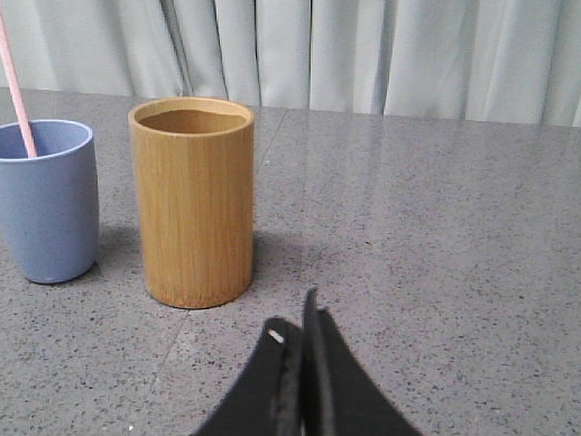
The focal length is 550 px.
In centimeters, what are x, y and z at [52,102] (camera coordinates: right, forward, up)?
(-34.1, 79.2, 16.6)

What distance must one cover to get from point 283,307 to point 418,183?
0.853 feet

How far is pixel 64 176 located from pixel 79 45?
0.515 metres

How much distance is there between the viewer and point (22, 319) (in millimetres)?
378

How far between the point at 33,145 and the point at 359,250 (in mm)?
267

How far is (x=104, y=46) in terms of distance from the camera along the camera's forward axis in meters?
0.803

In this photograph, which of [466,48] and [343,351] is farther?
[466,48]

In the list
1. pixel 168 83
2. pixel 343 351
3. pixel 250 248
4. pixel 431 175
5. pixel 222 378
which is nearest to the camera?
pixel 343 351

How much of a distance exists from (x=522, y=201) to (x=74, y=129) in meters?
0.422

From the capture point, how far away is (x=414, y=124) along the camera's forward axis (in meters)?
0.753

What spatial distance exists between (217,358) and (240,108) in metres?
0.170

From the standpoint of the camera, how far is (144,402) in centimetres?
31.8

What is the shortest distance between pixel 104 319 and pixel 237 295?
9.2cm

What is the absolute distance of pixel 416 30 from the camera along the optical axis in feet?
2.397

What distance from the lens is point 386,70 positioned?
779mm

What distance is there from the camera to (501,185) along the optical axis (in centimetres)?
58.9

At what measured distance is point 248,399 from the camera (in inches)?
3.22

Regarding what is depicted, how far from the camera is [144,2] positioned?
0.762 meters

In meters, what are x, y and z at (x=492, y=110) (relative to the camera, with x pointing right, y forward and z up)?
(0.280, 0.766, 0.149)

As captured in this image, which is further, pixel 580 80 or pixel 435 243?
pixel 580 80

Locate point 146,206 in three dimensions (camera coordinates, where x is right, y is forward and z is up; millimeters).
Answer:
(-95, 366, 7)

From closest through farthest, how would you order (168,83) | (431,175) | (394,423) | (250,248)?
1. (394,423)
2. (250,248)
3. (431,175)
4. (168,83)

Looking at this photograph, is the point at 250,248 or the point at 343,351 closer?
the point at 343,351
